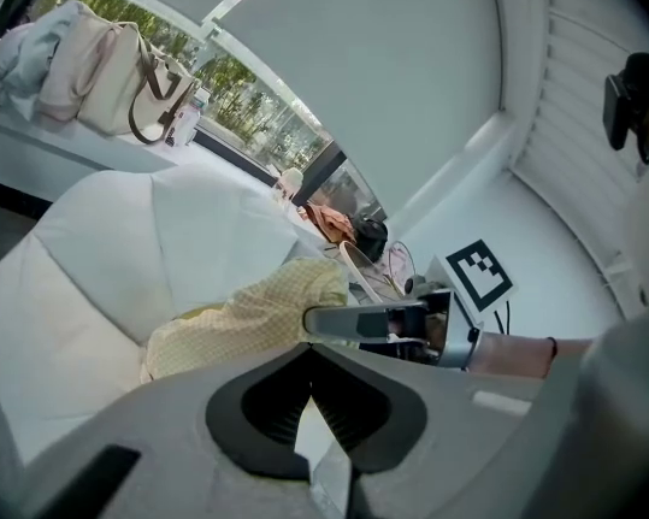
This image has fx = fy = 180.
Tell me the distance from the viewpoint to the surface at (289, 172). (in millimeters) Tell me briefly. The distance from the camera to the surface at (289, 172) is 686 millimeters.
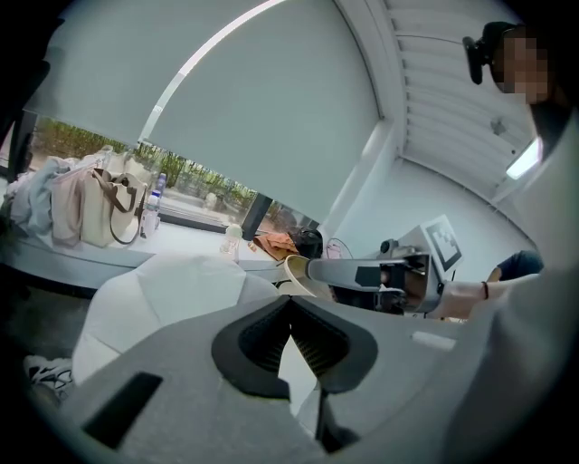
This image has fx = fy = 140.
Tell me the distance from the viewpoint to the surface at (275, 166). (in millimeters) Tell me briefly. The distance from the camera to the surface at (275, 166) is 882 millimeters.
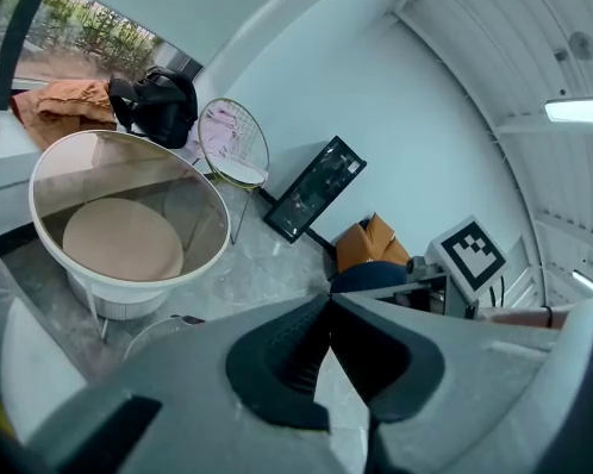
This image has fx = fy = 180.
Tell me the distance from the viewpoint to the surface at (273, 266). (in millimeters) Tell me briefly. The distance from the camera to the surface at (273, 266) is 1451 millimeters.
